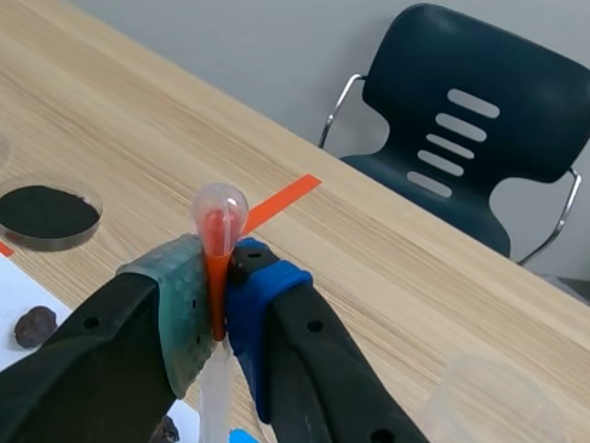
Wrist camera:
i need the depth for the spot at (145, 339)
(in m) 0.09 m
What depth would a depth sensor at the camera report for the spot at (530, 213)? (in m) 1.65 m
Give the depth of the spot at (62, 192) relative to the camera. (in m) 0.49 m
